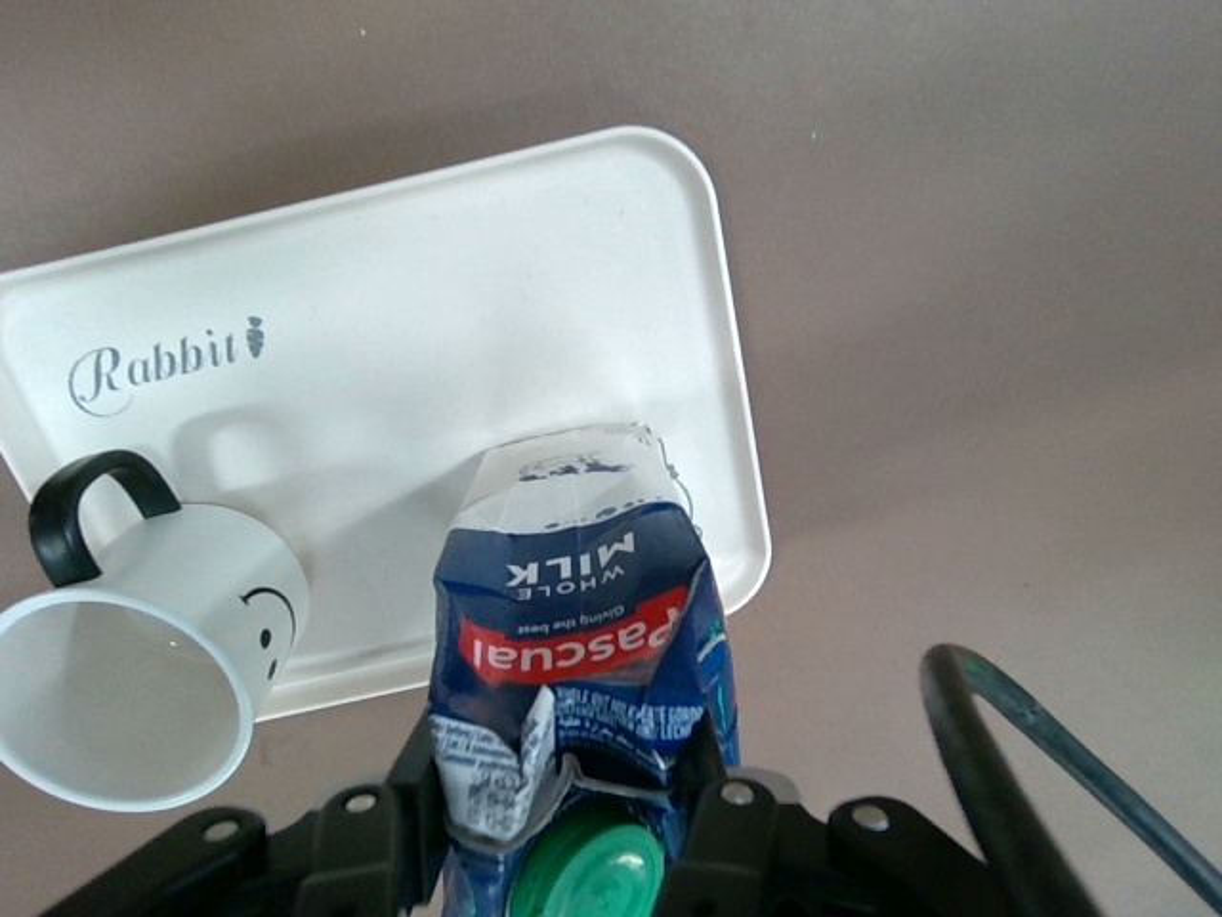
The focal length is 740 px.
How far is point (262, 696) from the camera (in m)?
0.280
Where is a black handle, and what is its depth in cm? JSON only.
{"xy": [58, 535], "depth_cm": 25.2}
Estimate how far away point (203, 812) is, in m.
0.109
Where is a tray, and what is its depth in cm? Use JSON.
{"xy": [316, 362], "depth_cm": 30.5}
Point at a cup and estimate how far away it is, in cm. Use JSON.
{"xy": [138, 667], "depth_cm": 31.6}
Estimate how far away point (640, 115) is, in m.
0.284
